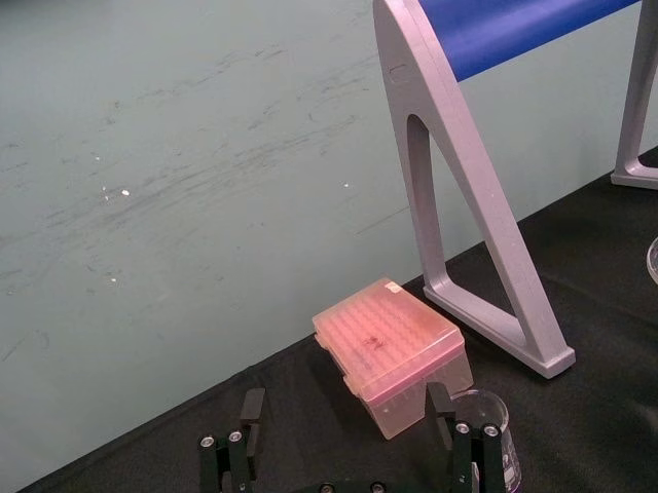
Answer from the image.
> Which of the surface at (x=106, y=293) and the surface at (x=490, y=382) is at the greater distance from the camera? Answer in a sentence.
The surface at (x=106, y=293) is deeper.
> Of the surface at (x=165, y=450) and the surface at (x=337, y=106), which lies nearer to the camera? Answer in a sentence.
The surface at (x=165, y=450) is closest.
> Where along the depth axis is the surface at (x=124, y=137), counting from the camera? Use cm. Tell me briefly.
Approximately 58.5 cm.
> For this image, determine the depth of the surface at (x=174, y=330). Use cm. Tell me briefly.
About 69.7 cm from the camera.
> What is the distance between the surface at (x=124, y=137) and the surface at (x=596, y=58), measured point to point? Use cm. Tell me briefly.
Approximately 85.1 cm.
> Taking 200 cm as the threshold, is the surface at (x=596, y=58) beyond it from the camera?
no
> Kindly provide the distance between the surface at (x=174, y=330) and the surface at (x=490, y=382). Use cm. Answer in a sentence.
It comes to 55.7 cm.
